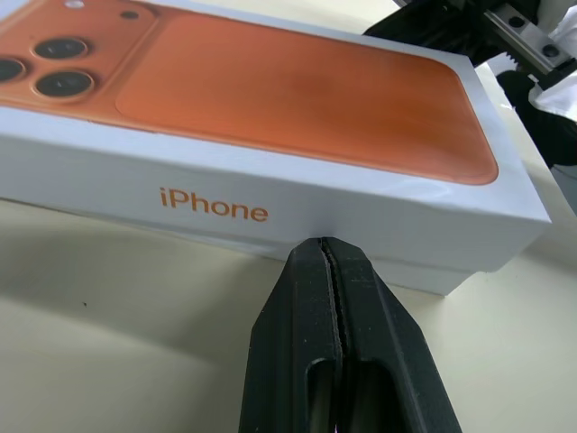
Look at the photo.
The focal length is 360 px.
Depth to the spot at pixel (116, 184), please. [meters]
Roughly 0.093 m
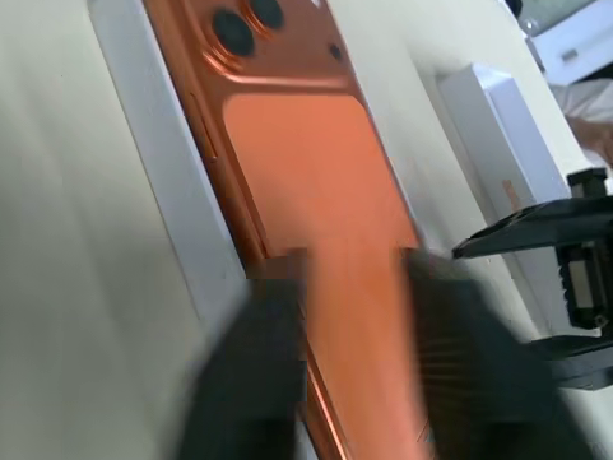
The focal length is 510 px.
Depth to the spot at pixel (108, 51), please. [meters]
Roughly 0.142 m
